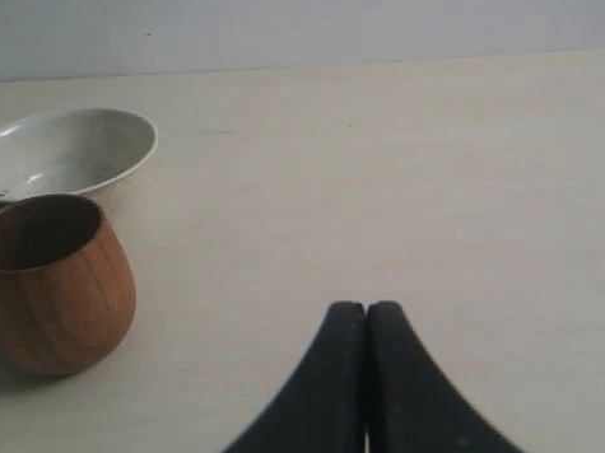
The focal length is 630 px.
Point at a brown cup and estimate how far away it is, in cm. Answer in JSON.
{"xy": [51, 284], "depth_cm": 29.5}
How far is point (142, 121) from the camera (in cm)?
47.8
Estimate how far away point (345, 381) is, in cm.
8.7
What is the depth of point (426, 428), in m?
0.076
